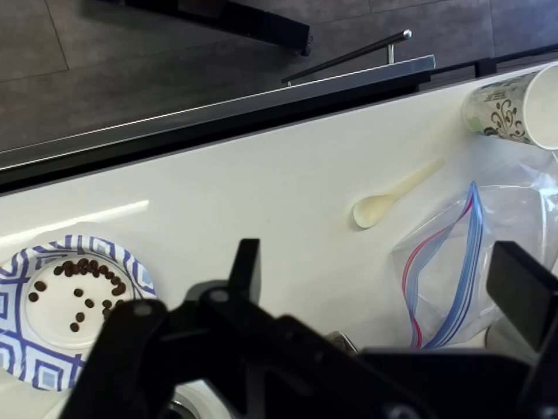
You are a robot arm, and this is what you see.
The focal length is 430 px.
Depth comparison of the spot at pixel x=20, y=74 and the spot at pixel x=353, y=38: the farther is the spot at pixel x=353, y=38.
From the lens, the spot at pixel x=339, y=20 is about 1.41 metres away.
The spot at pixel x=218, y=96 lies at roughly 1.30 metres from the camera.
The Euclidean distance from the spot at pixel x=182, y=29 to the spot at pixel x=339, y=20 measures 0.52 metres.
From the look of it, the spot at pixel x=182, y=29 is 1.24 metres from the camera.
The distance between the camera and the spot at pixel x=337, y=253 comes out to 0.52 metres.
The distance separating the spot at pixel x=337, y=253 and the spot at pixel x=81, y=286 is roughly 0.29 metres.
